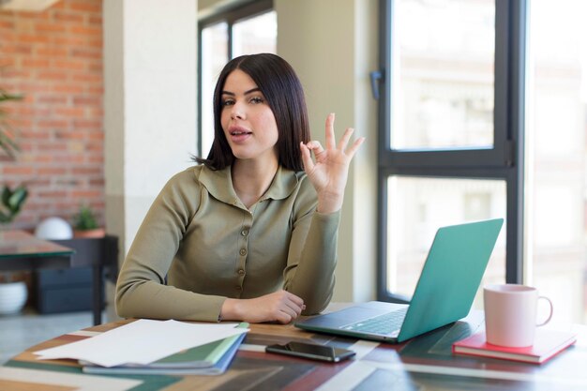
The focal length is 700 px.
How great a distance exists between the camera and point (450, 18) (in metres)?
2.91

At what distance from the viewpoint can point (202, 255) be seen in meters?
1.66

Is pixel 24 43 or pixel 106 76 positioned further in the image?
pixel 24 43

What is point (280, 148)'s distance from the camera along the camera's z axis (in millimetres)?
1812

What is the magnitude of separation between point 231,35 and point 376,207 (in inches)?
68.7

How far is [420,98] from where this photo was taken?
3.11 m

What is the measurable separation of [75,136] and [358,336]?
161 inches

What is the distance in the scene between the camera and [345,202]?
3188mm

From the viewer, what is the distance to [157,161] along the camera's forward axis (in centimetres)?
303

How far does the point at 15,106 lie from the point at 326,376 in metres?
4.22

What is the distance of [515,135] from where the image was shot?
2.57 meters

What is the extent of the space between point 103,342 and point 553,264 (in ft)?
6.50

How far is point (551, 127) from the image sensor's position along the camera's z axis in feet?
8.46

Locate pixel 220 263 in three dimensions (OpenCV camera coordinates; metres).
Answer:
(-0.17, 0.16, 1.66)

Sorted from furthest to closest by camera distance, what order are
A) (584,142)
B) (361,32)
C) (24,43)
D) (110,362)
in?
(24,43) > (361,32) > (584,142) > (110,362)

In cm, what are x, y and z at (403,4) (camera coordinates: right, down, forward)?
(49, -84, 311)

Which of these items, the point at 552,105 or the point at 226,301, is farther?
the point at 552,105

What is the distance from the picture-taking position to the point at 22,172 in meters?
4.73

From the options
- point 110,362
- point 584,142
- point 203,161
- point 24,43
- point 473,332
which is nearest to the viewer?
point 110,362

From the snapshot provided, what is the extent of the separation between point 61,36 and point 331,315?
4.07m

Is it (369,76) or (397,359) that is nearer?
(397,359)

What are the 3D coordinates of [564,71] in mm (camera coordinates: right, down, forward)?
(967, -441, 2508)

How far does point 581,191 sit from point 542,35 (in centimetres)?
58
